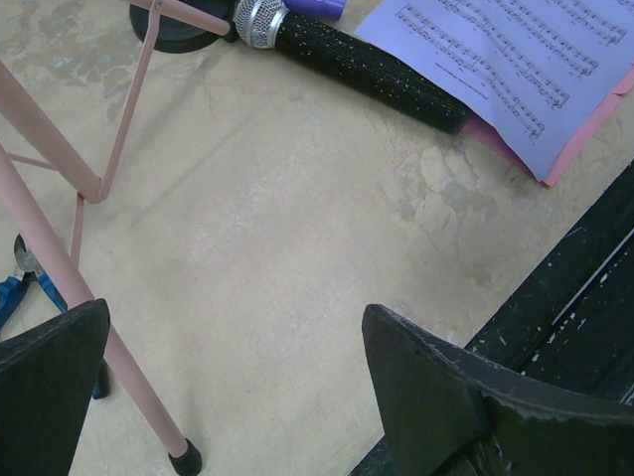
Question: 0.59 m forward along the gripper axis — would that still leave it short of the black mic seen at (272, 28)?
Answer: no

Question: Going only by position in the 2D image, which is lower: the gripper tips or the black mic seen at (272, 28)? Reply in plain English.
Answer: In the 2D image, the gripper tips appear lower than the black mic seen at (272, 28).

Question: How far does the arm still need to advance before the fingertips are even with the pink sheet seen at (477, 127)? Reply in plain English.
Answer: 0.26 m in the pointing direction.

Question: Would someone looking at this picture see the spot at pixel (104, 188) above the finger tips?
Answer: Yes.

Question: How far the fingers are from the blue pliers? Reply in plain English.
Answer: About 0.27 m.

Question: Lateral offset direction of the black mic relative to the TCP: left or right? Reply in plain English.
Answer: Right.

